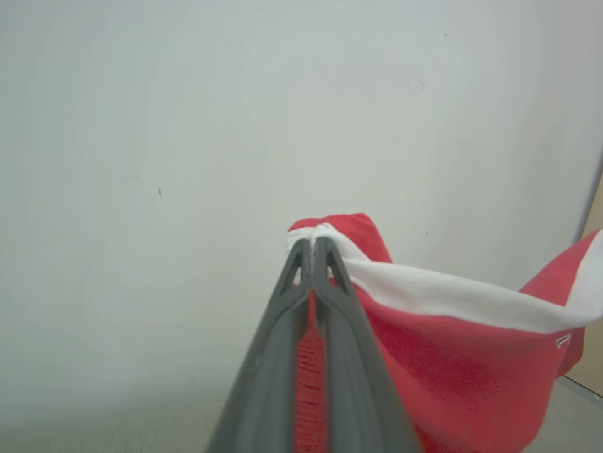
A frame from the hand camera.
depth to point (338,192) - 21.0 inches.
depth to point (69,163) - 15.4 inches.
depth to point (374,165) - 21.4 inches.
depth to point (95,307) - 17.1 inches.
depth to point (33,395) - 16.3 inches.
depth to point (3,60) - 12.7 inches.
